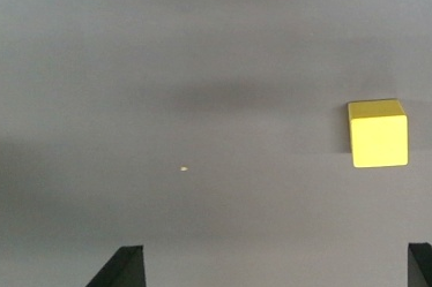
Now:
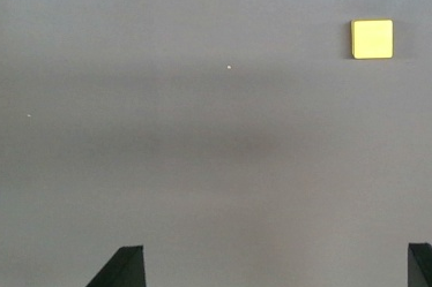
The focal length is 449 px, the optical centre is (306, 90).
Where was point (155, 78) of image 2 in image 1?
[90, 188]
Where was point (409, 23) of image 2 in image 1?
[428, 103]
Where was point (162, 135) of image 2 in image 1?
[109, 254]
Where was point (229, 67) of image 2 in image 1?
[185, 170]
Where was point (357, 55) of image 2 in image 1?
[357, 163]
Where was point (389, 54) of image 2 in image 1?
[404, 161]
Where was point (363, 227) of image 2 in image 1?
out of view
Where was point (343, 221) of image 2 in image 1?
out of view
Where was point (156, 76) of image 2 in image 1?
[91, 185]
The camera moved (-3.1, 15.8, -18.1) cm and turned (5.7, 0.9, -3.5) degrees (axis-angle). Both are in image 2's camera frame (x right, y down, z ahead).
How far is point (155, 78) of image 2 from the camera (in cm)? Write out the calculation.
Match in image 1: (90, 188)
Lens distortion: small
Corrected for the turn = (90, 188) rotated by (-5.7, -0.9, 3.5) degrees = (68, 223)
Shift in y = 223 - 78 = 145 px
Pixels from centre = 223 - 90 = 133 px
Depth = (focal length * move down - pixels from centre * move ahead) / shift = (449 * 15.8 - 133 * (-18.1)) / 145 = (7094.2 - (-2407.3)) / 145 = 9501.5 / 145 = 65.5 cm
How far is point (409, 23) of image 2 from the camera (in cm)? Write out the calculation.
Match in image 1: (428, 103)
Lens distortion: small
Corrected for the turn = (428, 103) rotated by (-5.7, -0.9, 3.5) degrees = (419, 155)
Shift in y = 155 - 23 = 132 px
Pixels from centre = 155 - 90 = 65 px
Depth = (focal length * move down - pixels from centre * move ahead) / shift = (449 * 15.8 - 65 * (-18.1)) / 132 = (7094.2 - (-1176.5)) / 132 = 8270.7 / 132 = 62.7 cm
